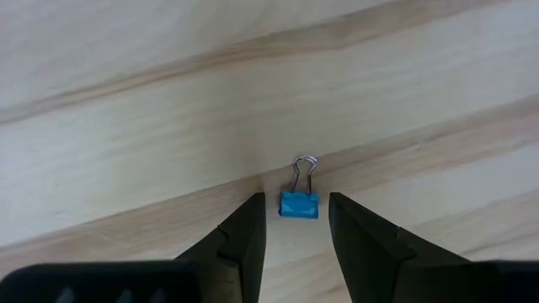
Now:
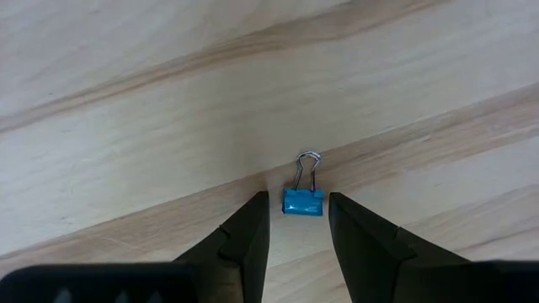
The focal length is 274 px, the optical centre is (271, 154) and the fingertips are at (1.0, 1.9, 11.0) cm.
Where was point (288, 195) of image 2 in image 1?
[285, 198]
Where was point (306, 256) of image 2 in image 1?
[299, 259]
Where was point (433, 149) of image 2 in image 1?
[424, 157]
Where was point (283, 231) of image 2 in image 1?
[279, 234]
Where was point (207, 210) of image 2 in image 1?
[203, 210]
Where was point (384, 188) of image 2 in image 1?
[377, 194]
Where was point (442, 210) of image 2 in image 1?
[431, 218]
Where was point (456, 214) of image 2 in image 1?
[444, 222]
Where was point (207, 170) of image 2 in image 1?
[205, 170]
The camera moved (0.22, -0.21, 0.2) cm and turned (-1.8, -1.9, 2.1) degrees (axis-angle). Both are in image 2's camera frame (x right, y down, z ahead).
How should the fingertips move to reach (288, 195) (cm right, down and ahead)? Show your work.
In image 1: (285, 198)
Lens distortion: small
Corrected for the turn = (285, 198) rotated by (1.8, 1.9, -2.1) degrees = (295, 189)
Shift in x = 295 - 288 = 7 px, too small to triangulate
Estimated depth ≈ 9.6 cm
Right of the camera = (x - centre x) × depth / focal length = (288 - 271) × 9.6 / 274 = 0.6 cm
Down from the camera = (y - centre y) × depth / focal length = (195 - 154) × 9.6 / 274 = 1.4 cm
Offset = (right, down, depth) - fingertips = (0.6, 1.4, 9.6) - (1.0, 1.9, 11.0) = (-0.4, -0.5, -1.4) cm
Between the fingers? yes
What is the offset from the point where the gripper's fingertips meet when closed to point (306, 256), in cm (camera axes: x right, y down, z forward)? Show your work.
In image 1: (299, 259)
Lens distortion: small
Corrected for the turn = (299, 259) rotated by (1.8, 1.9, -2.1) degrees = (311, 248)
Shift in y = 248 - 256 = -8 px, too small to triangulate
Estimated depth ≈ 11.0 cm
Right of the camera = (x - centre x) × depth / focal length = (306 - 271) × 11.0 / 274 = 1.4 cm
Down from the camera = (y - centre y) × depth / focal length = (256 - 154) × 11.0 / 274 = 4.1 cm
Offset = (right, down, depth) - fingertips = (1.4, 4.1, 11.0) - (1.0, 1.9, 11.0) = (0.4, 2.2, 0.0) cm
Between the fingers? no
